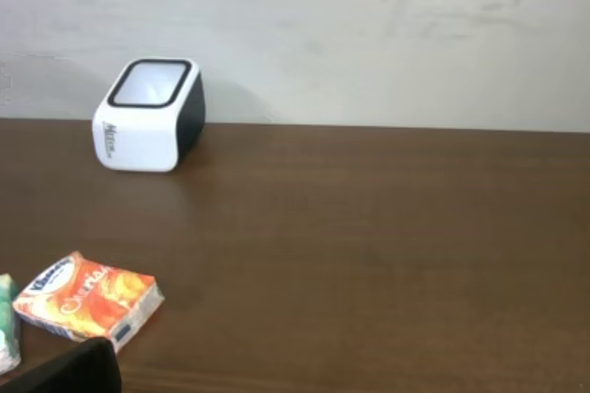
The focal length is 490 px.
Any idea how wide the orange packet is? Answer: That'd be about 50 millimetres.
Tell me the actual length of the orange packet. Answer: It's 81 millimetres long.
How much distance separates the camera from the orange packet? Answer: That's 310 millimetres.
